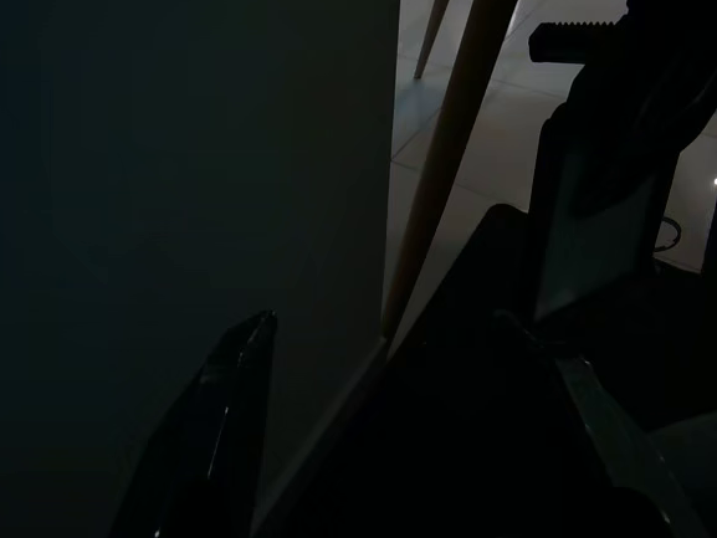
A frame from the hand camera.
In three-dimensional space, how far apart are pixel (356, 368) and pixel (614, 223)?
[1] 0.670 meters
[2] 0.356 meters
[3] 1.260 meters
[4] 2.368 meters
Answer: 1
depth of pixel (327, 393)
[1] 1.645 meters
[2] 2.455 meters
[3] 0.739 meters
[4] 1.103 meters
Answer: 3
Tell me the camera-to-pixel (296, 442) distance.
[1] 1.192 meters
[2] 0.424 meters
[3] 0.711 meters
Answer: 3
